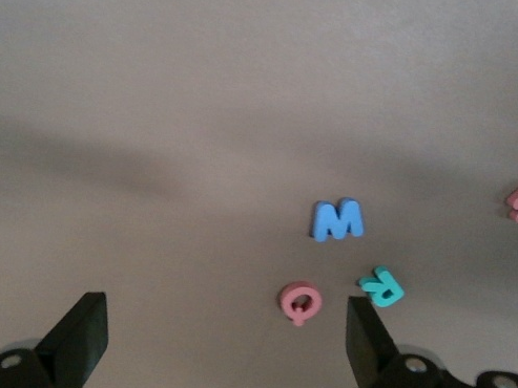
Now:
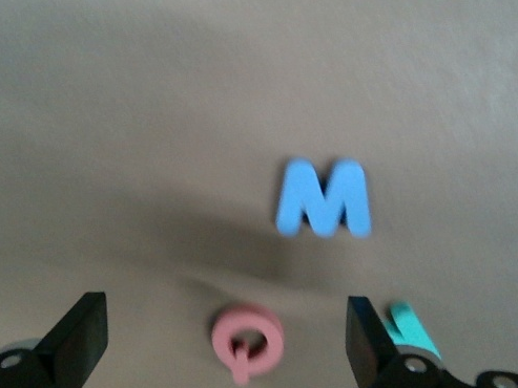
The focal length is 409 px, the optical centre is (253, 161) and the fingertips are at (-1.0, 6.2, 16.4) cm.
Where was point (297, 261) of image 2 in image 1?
[326, 254]
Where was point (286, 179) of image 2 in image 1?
[317, 213]
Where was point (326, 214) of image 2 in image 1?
[340, 228]
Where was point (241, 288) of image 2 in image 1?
[294, 272]
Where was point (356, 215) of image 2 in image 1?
[356, 227]
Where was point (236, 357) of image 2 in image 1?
[295, 311]
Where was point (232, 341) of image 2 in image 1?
[292, 303]
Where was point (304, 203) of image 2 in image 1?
[328, 225]
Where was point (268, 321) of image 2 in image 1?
[312, 289]
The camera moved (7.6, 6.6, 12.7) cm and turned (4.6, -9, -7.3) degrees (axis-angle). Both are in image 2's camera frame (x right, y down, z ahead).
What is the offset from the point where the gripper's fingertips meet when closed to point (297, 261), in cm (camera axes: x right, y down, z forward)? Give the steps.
Same point in image 1: (326, 254)
Lens distortion: small
Corrected for the turn = (326, 254) rotated by (-4.6, 9, 7.3) degrees = (382, 307)
Parallax in x = 382 - 297 = 85 px
Pixels from centre = 382 - 253 = 129 px
Depth = (focal length × move right - pixels from centre × move ahead) / parallax = (409 × 7.6 - 129 × 12.7) / 85 = (3108.4 - 1638.3) / 85 = 1470.1 / 85 = 17.3 cm
Right of the camera = (x - centre x) × depth / focal length = (297 - 253) × 17.3 / 409 = 1.9 cm
Down from the camera = (y - centre y) × depth / focal length = (261 - 161) × 17.3 / 409 = 4.2 cm
Offset = (right, down, depth) - fingertips = (1.9, 4.2, 17.3) - (-1.0, 6.2, 16.4) = (2.9, -2.0, 0.9) cm
Between the fingers? no
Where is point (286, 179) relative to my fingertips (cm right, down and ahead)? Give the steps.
Same point in image 1: (317, 213)
Lens distortion: small
Corrected for the turn = (317, 213) rotated by (-4.6, 9, 7.3) degrees = (377, 262)
Parallax in x = 377 - 286 = 91 px
Pixels from centre = 377 - 253 = 124 px
Depth = (focal length × move right - pixels from centre × move ahead) / parallax = (409 × 7.6 - 124 × 12.7) / 91 = (3108.4 - 1574.8) / 91 = 1533.6 / 91 = 16.9 cm
Right of the camera = (x - centre x) × depth / focal length = (286 - 253) × 16.9 / 409 = 1.4 cm
Down from the camera = (y - centre y) × depth / focal length = (179 - 161) × 16.9 / 409 = 0.7 cm
Offset = (right, down, depth) - fingertips = (1.4, 0.7, 16.9) - (-1.0, 6.2, 16.4) = (2.4, -5.5, 0.5) cm
Between the fingers? no
